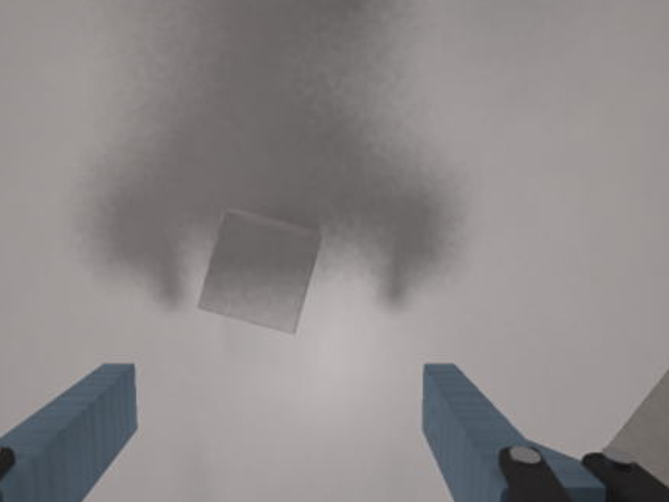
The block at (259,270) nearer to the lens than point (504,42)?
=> yes
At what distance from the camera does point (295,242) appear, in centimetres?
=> 14.4
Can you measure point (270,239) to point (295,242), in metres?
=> 0.008
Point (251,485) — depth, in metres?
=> 0.188
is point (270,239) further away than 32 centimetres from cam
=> no
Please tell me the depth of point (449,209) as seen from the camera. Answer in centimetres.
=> 17.9
